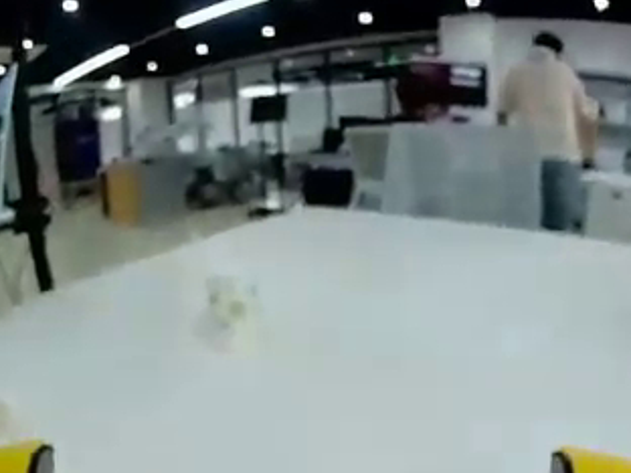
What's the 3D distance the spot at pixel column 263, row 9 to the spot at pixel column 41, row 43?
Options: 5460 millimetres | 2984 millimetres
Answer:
2984 millimetres
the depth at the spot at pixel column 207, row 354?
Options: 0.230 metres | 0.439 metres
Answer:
0.439 metres
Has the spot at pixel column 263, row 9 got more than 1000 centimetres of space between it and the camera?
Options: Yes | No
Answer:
No
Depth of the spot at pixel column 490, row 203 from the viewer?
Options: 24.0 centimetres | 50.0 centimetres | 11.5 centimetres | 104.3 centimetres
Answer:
104.3 centimetres
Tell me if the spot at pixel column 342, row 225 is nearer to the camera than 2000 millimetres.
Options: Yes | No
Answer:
Yes
